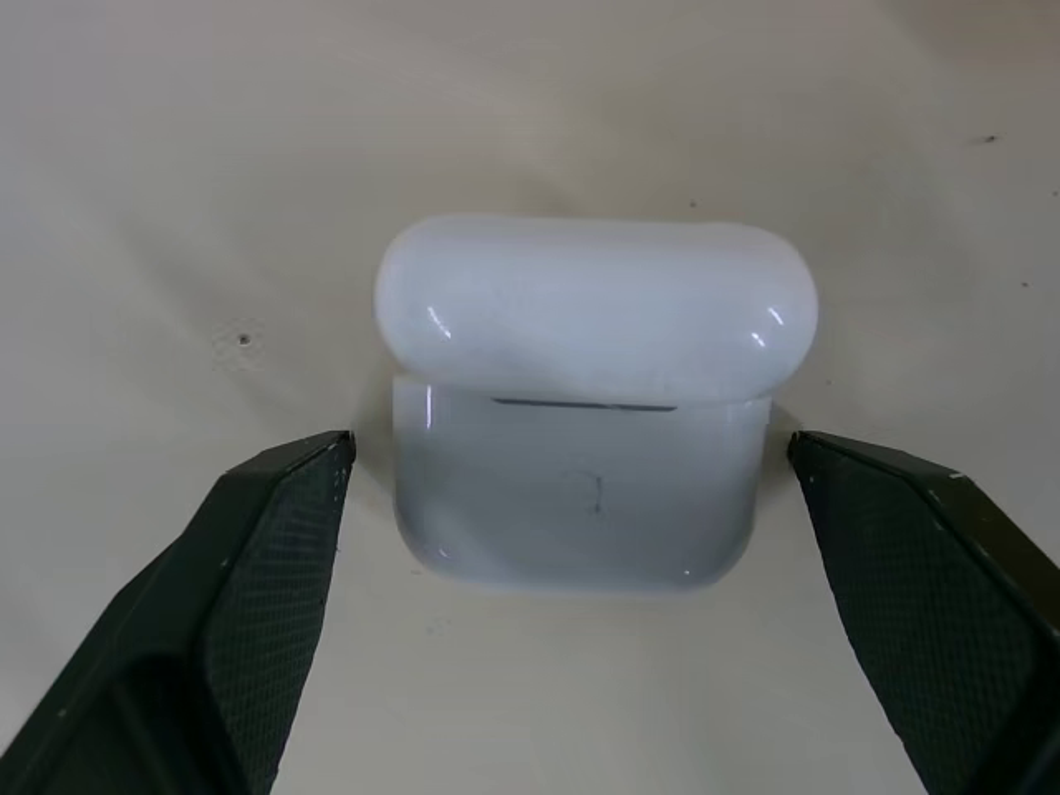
the white case width: 50 mm
the white case camera depth: 78 mm
